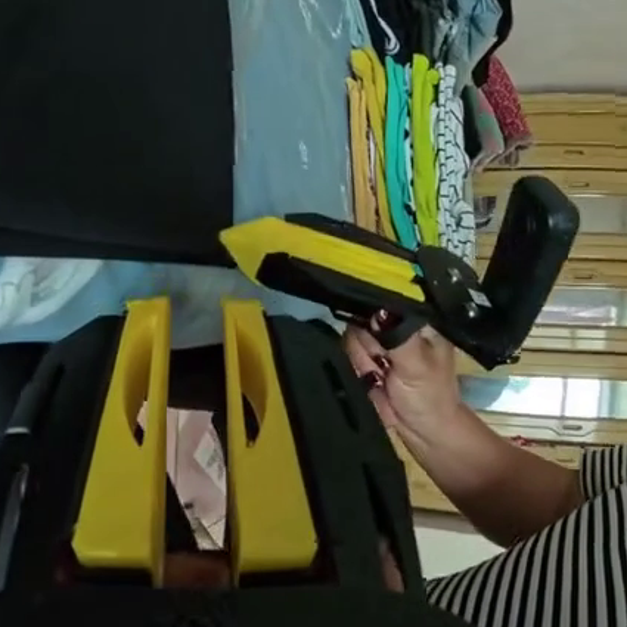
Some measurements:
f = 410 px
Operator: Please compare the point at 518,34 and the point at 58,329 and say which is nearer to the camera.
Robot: The point at 58,329
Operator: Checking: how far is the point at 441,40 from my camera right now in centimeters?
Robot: Approximately 98.2 cm
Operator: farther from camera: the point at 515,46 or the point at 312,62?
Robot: The point at 515,46
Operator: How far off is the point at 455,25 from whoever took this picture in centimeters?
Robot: Approximately 91.9 cm
